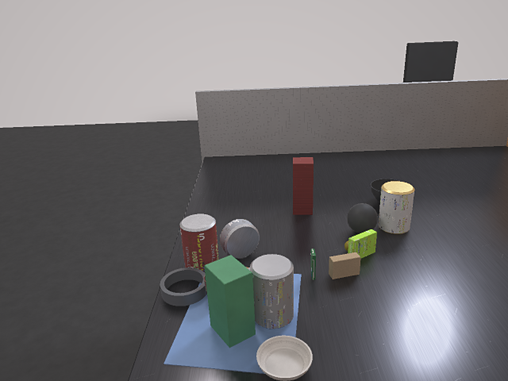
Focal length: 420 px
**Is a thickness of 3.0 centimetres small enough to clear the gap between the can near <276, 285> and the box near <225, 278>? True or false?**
False

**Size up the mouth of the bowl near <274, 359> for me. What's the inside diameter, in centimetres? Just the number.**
8.0

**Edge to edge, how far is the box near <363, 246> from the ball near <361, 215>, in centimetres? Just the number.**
4.6

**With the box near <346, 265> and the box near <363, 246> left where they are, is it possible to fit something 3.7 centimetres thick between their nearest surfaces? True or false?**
False

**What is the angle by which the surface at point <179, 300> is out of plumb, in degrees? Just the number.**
0

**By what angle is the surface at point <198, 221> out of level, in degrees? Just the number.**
0

